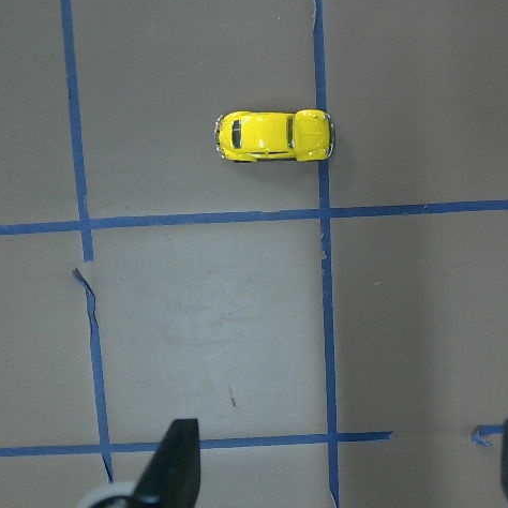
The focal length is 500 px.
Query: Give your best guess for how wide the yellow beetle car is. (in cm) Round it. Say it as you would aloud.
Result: four centimetres
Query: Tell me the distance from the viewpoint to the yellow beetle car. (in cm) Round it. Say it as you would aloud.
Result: forty-six centimetres
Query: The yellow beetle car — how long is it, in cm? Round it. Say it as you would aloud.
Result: eleven centimetres
